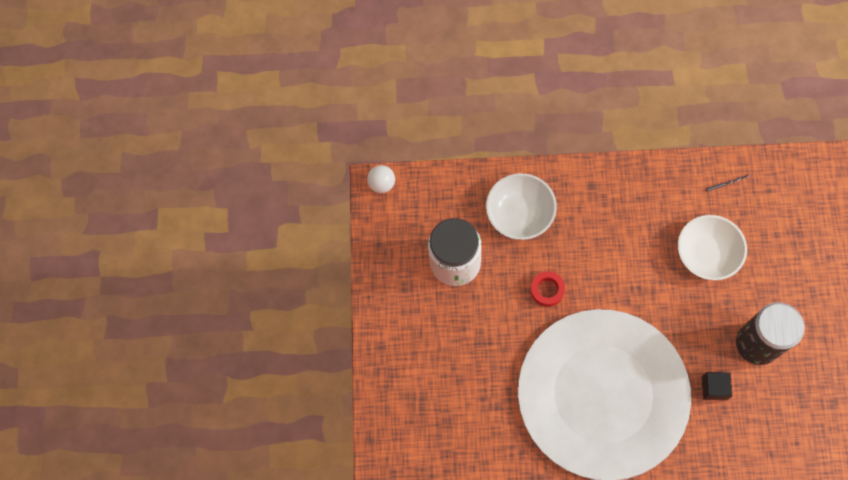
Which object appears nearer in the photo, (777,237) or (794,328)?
(794,328)

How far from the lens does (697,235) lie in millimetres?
1598

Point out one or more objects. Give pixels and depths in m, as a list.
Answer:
- block (717, 386): 1.498 m
- bowl (521, 206): 1.628 m

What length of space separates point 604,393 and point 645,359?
8.0cm

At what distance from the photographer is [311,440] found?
240.9cm

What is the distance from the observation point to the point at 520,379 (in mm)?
1534

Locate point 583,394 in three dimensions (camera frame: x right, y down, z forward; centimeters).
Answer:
(23.4, 22.7, 153.4)

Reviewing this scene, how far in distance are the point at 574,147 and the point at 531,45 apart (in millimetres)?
303

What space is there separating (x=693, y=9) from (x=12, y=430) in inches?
77.93

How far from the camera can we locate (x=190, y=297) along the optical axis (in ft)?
8.294

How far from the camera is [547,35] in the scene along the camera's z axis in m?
2.703

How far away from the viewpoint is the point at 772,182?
162.6 cm

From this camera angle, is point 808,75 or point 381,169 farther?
point 808,75

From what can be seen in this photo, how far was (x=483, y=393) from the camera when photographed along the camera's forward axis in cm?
154.5

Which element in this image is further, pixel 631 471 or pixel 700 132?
pixel 700 132

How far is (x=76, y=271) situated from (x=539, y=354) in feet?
4.739

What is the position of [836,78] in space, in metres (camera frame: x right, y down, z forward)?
(1.038, -0.406, 2.629)

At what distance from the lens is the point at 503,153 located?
2.607 meters
